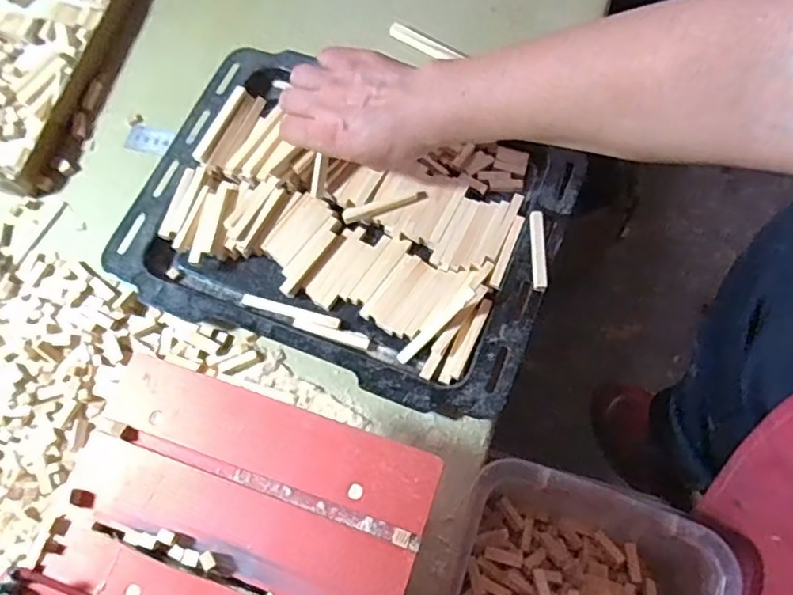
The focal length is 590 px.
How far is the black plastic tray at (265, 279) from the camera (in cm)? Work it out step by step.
Opposite edges: (154, 169), (539, 307)
True span ≈ 35.0 cm
Span in the image = sqrt((539 - 154)^2 + (307 - 169)^2) = 409 px
Distance from the camera = focal length * true span / span in the image = 590 * 35.0 / 409 = 50.5 cm
